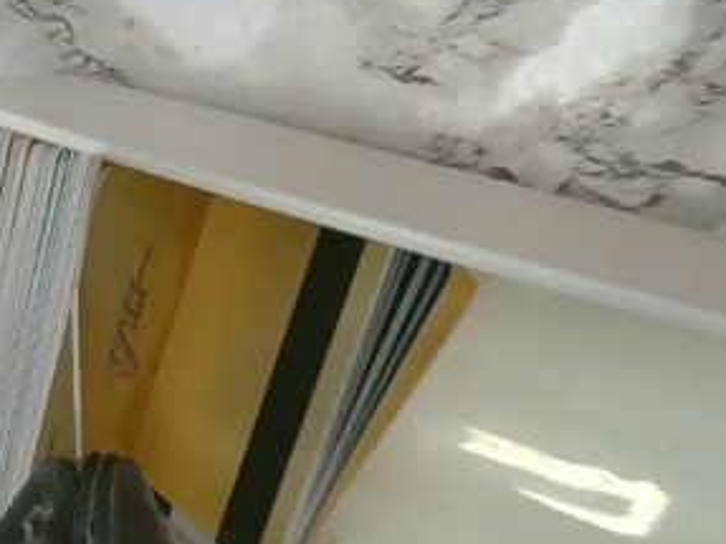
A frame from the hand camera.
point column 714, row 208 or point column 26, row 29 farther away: Point column 26, row 29.
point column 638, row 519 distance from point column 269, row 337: 85 mm.
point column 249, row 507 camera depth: 230 mm.
